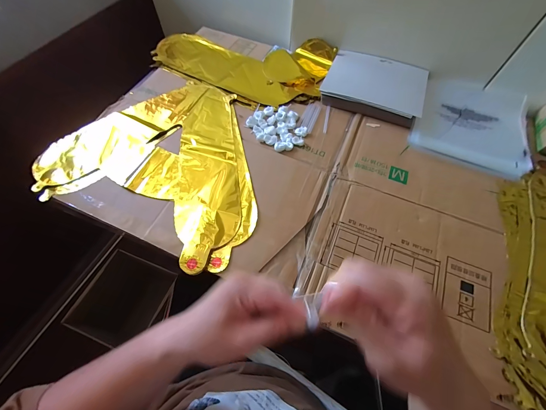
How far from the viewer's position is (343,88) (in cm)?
55.8

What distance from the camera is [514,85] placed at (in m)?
0.578

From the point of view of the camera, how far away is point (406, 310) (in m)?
0.155

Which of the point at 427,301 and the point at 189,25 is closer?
the point at 427,301

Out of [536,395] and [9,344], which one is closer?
[536,395]

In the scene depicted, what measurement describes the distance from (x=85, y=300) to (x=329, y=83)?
0.947 meters

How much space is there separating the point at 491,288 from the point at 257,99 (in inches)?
21.22

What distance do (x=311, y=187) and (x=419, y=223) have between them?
18.8 cm

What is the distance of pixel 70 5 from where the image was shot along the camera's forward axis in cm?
83.7

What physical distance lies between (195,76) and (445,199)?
0.586 metres

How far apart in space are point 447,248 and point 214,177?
1.324 ft

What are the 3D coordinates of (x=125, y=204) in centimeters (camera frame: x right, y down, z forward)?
(-24.7, 0.0, 43.4)

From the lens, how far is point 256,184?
460 millimetres

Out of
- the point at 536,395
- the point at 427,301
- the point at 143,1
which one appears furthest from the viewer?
the point at 143,1

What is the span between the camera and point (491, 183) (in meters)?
0.483

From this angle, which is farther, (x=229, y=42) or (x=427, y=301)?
(x=229, y=42)

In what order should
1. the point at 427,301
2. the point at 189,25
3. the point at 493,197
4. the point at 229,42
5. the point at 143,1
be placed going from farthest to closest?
the point at 189,25 → the point at 143,1 → the point at 229,42 → the point at 493,197 → the point at 427,301

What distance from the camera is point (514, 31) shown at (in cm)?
54.3

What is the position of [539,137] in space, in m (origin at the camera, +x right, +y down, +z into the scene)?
(0.555, -0.140, 0.540)

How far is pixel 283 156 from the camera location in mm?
497

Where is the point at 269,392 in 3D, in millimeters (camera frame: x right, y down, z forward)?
(-6, 266, 368)

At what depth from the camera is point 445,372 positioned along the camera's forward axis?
158 mm

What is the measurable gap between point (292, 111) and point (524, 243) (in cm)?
46.3
